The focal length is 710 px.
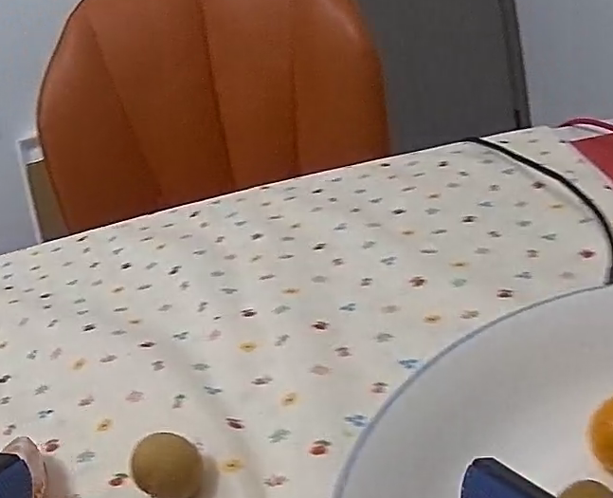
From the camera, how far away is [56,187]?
0.927 metres

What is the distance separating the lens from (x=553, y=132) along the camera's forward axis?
50.4 cm

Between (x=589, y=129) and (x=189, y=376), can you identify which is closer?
(x=189, y=376)

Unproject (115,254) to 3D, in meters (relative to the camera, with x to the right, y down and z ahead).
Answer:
(-0.130, 0.003, 0.469)

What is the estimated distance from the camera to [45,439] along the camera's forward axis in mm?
300

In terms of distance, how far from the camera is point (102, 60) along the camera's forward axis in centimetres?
94.3

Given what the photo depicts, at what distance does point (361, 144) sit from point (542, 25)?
101.3 centimetres

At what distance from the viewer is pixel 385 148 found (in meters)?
0.887

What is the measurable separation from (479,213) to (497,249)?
4.4 centimetres

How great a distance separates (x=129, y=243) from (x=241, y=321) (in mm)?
159

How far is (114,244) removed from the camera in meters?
0.487

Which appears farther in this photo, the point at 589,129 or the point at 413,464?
the point at 589,129

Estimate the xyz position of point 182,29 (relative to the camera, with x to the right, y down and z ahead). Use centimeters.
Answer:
(-17.0, -31.0, 95.5)

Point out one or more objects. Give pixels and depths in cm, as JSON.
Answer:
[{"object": "plate", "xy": [508, 369], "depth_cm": 23.4}]

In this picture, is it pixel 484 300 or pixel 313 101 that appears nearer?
pixel 484 300

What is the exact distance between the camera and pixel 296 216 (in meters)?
0.460

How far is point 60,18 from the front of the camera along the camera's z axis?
5.627 ft

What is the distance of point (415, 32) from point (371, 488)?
1774mm
